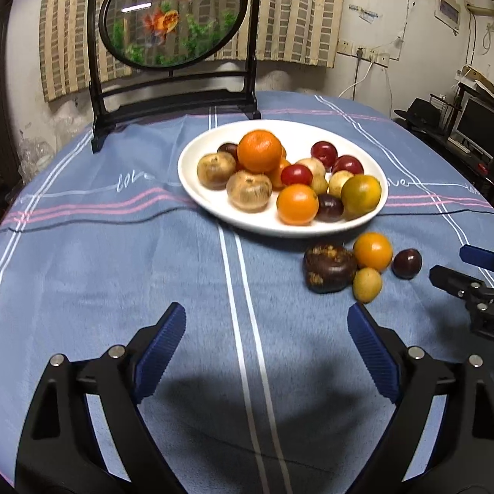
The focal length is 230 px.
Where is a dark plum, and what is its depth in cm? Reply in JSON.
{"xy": [406, 262], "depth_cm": 18.8}
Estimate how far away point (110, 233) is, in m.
0.20
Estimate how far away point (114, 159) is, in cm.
31.0
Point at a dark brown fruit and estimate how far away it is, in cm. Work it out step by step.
Location: (328, 268)
Edges: (303, 271), (357, 265)
Apparent size = sqrt((357 - 303)^2 + (271 - 265)^2) = 54 px
Real size ≈ 4.4 cm
Depth = focal length * real size / apparent size = 230 * 4.4 / 54 = 18.7 cm
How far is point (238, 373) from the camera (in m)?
0.14
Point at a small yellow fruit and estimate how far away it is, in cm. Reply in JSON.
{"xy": [367, 284], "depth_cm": 16.9}
